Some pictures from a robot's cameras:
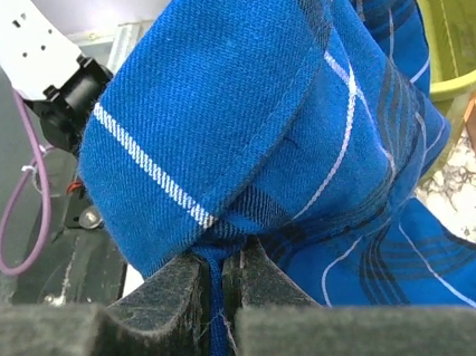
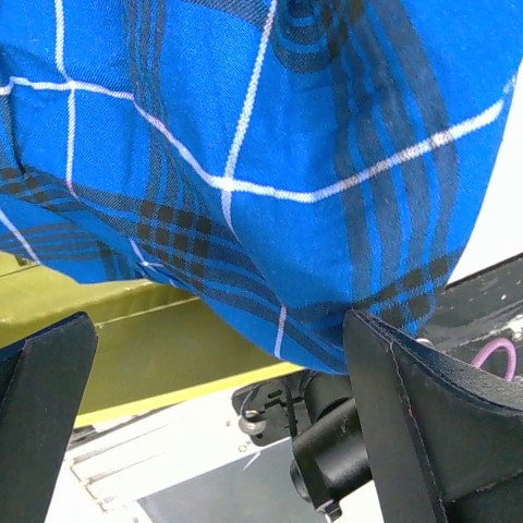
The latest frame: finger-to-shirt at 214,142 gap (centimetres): 6.0
